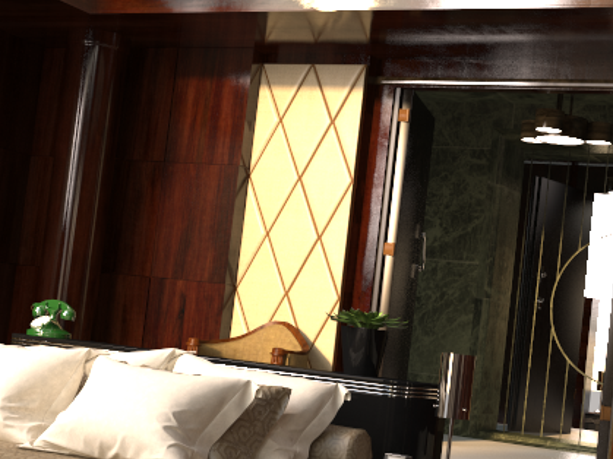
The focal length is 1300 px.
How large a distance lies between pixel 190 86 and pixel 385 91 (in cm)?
104

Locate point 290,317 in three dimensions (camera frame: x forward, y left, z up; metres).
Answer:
(6.49, 0.08, -0.44)

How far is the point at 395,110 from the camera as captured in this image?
6539 mm

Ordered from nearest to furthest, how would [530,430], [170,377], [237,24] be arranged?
[170,377]
[237,24]
[530,430]

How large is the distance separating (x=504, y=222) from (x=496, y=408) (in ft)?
3.76

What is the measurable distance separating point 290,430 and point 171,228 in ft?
10.9

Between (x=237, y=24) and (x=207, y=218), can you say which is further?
(x=207, y=218)

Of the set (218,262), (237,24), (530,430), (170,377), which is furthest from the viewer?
(530,430)

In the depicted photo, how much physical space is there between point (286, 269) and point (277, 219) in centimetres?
26

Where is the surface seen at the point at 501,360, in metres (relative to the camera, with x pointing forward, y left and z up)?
(7.95, -1.20, -0.81)

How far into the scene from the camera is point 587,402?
7.66m

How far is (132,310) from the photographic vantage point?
269 inches

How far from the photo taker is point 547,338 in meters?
7.83

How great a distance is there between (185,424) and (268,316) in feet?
10.7

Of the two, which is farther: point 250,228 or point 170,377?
point 250,228

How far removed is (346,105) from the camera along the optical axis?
21.3ft

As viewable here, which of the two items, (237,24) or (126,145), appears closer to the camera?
(237,24)

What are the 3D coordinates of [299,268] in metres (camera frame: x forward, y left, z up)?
(6.50, 0.04, -0.19)

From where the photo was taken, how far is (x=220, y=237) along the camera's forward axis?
21.8 feet

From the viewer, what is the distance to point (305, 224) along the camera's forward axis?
652 cm

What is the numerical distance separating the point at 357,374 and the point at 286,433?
0.45 metres

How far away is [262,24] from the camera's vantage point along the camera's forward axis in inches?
242

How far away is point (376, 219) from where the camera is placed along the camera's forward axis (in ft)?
21.3
